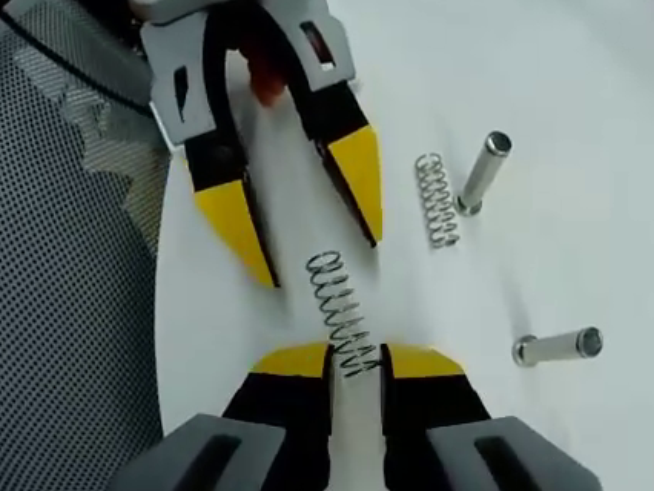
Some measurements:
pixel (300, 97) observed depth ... 12.9cm.
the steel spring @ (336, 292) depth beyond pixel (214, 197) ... 4.1cm.
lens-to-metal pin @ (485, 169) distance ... 12.8cm.
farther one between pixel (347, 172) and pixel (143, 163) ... Pixel (143, 163).
